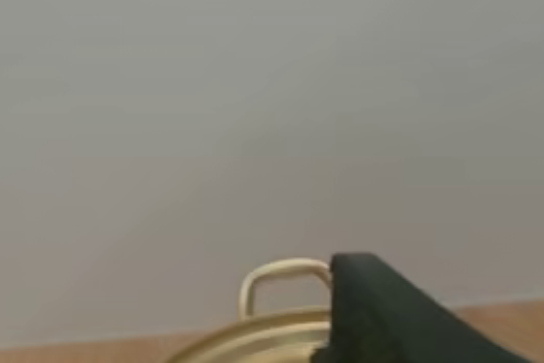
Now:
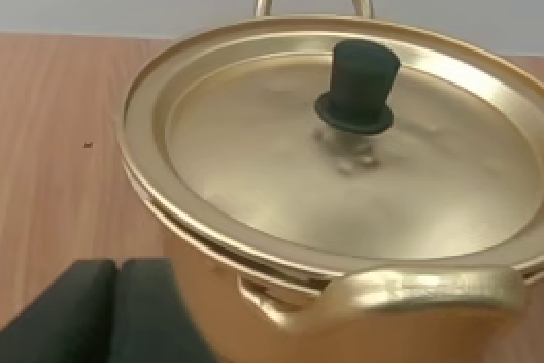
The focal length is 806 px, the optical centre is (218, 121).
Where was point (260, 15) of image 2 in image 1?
[244, 315]
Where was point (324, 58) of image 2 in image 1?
[305, 353]
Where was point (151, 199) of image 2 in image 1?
out of view
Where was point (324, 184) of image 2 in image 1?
out of view
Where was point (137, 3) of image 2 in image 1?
[131, 304]
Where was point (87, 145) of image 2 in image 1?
out of view
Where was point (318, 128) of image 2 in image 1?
out of view
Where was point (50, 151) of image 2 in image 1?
out of view
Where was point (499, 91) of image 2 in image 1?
out of view
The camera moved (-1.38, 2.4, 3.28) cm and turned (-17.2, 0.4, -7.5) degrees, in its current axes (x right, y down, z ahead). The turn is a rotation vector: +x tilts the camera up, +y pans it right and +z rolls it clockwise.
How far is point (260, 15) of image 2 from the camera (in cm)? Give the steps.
In image 1: (244, 315)
Lens distortion: small
Corrected for the turn = (244, 315) rotated by (17.2, -0.4, 7.5) degrees = (229, 71)
Disparity in y = 71 − 15 = 56 px
Pixels from centre = 71 − 121 = -50 px
Depth = (focal length × move down − pixels from centre × move ahead) ÷ disparity = (806 × 2.4 − (-50) × 3.28) ÷ 56 = (1934.4 − (-164)) ÷ 56 = 2098.4 ÷ 56 = 37.5 cm
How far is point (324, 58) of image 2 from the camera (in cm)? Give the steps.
In image 1: (305, 353)
Lens distortion: small
Corrected for the turn = (305, 353) rotated by (17.2, -0.4, 7.5) degrees = (282, 114)
Disparity in y = 114 − 58 = 56 px
Pixels from centre = 114 − 121 = -7 px
Depth = (focal length × move down − pixels from centre × move ahead) ÷ disparity = (806 × 2.4 − (-7) × 3.28) ÷ 56 = (1934.4 − (-22.96)) ÷ 56 = 1957.36 ÷ 56 = 35.0 cm
